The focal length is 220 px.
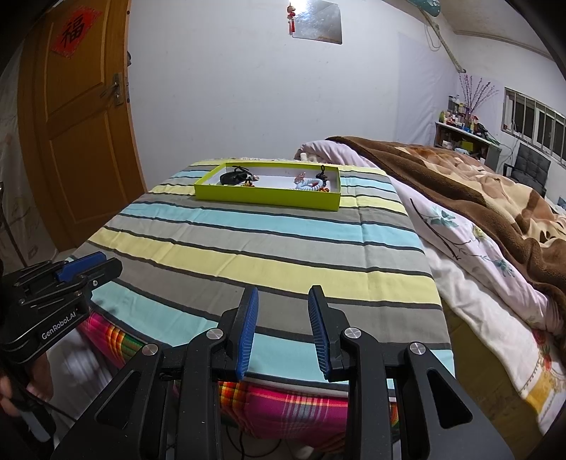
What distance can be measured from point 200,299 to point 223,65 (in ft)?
4.67

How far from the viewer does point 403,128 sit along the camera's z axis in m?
1.63

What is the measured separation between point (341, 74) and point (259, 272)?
5.411 feet

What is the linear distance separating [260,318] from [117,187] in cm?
123.7

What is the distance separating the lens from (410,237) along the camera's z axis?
0.29 m

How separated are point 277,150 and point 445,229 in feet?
4.20

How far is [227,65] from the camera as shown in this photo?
40.34 inches

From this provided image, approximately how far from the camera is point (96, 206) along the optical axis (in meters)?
0.97

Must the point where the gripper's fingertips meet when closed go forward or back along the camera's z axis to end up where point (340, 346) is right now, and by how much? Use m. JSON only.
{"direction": "back", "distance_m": 0.055}

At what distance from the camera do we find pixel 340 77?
124.1 cm

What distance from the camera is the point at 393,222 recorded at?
327 millimetres

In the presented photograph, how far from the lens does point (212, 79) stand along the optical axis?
1.05m

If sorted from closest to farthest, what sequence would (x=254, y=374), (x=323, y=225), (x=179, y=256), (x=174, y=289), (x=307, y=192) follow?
(x=254, y=374) → (x=174, y=289) → (x=179, y=256) → (x=323, y=225) → (x=307, y=192)

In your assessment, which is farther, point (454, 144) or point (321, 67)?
point (454, 144)

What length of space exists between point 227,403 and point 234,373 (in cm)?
11.4

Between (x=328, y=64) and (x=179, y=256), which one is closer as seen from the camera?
(x=179, y=256)

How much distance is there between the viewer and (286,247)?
288mm

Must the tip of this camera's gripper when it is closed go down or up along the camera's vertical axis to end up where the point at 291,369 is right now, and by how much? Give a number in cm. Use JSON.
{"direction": "down", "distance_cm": 7.0}

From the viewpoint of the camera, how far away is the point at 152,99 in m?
0.99

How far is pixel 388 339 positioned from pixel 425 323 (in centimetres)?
5.0

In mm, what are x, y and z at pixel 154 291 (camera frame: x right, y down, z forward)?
(-150, 63, 221)

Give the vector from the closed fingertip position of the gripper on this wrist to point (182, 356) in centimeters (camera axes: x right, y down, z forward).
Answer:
(-3.9, 0.9, -6.2)

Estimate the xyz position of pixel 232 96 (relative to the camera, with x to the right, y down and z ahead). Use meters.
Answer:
(-0.312, -0.902, 1.159)

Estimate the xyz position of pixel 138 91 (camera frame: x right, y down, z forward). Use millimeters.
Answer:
(-908, -930, 923)

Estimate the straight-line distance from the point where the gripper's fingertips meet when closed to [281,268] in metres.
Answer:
0.13

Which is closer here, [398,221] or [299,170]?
[398,221]

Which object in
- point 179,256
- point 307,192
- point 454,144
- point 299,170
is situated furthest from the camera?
point 454,144
